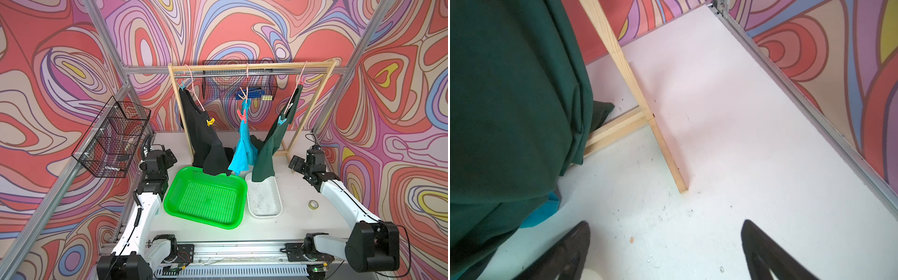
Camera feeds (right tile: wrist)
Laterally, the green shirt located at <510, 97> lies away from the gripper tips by five inches to the left.
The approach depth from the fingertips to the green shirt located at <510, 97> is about three inches.
